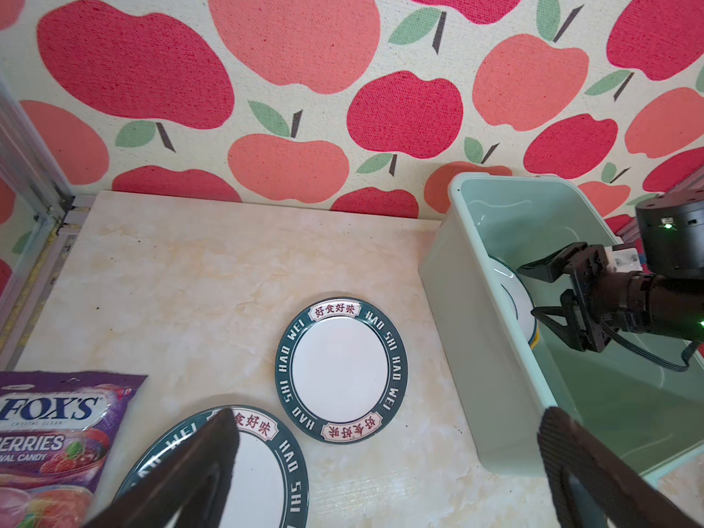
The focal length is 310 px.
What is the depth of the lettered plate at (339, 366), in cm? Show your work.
True span ~ 17.7 cm
Opposite edges: (275, 374), (406, 367)
Span in the image = sqrt((406 - 275)**2 + (374 - 367)**2) = 131 px
Depth = focal length * true span / span in the image = 310 * 17.7 / 131 = 41.9 cm
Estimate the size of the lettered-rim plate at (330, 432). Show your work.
True span ~ 17.7 cm
Opposite edges: (275, 372), (407, 368)
Span in the image = sqrt((407 - 275)**2 + (372 - 368)**2) = 132 px
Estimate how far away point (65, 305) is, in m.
0.377
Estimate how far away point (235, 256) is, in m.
0.476
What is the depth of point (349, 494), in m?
0.360
